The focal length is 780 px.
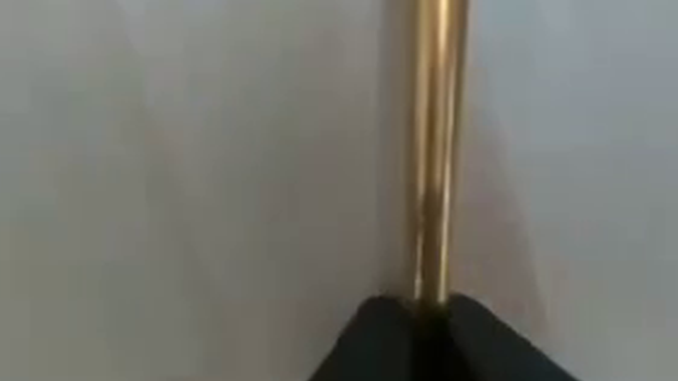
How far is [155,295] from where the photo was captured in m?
0.105

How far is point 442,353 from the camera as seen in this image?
90mm

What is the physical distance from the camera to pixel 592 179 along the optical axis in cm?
10.9

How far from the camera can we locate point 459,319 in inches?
3.70

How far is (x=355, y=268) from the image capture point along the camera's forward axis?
4.24 inches

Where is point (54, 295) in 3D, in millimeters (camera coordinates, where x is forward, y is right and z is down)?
(104, -38, 14)

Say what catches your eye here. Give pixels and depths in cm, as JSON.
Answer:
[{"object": "slim gold handle", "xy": [437, 25], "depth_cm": 10.2}]

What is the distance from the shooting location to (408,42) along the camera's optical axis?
104 mm

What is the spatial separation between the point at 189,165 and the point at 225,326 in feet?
0.074

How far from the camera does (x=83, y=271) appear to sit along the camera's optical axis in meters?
0.104

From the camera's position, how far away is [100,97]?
10.1 centimetres

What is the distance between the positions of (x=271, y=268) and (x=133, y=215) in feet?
0.064

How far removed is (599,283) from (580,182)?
0.60 inches

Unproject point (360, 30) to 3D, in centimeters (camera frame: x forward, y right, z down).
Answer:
(10.3, 0.3, -2.1)
